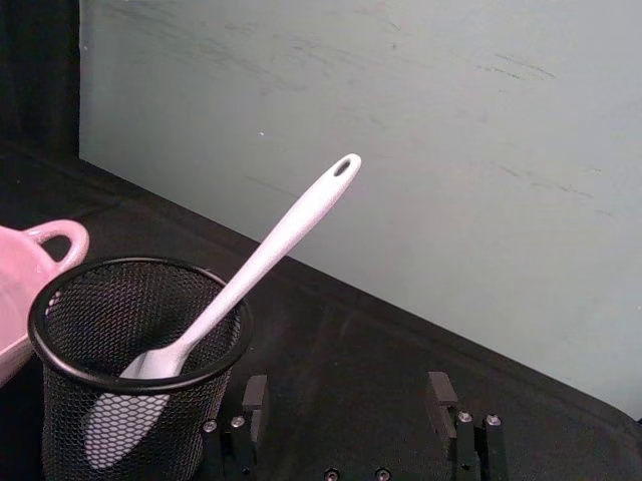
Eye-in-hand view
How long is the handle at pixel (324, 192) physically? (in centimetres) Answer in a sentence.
The estimate for the length of the handle at pixel (324, 192) is 13.1 centimetres.
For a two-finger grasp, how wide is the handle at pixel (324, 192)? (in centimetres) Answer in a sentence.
A grasp on the handle at pixel (324, 192) requires a jaw opening of about 1.2 centimetres.
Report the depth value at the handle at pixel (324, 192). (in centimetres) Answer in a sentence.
The handle at pixel (324, 192) has a depth from the camera of 19.2 centimetres.
